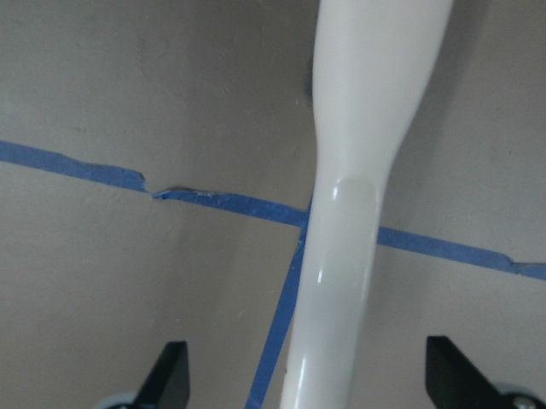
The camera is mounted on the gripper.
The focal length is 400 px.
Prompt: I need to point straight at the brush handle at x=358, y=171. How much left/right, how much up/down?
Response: 0.7 inches right, 2.8 inches up.

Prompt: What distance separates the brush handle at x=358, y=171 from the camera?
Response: 5.6 inches.

